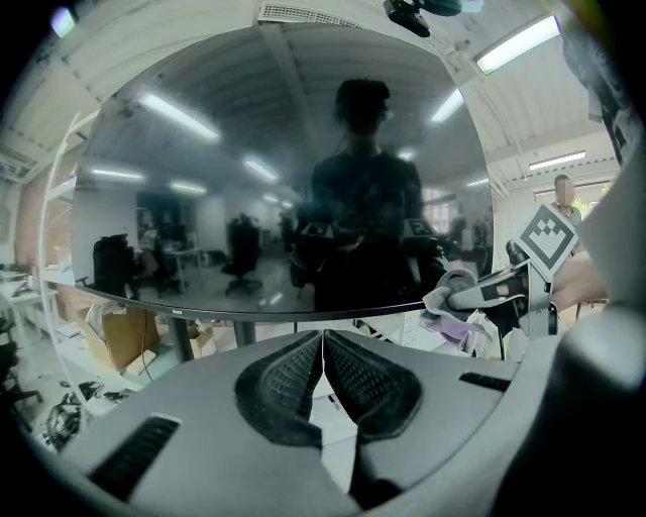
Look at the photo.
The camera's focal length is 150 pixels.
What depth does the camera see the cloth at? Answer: The cloth sits about 7.2in away.
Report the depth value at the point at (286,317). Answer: I'd estimate 8.4in.
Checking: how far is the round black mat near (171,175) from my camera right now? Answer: I can't find the round black mat in this picture.
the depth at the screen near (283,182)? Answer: Around 7.7in.
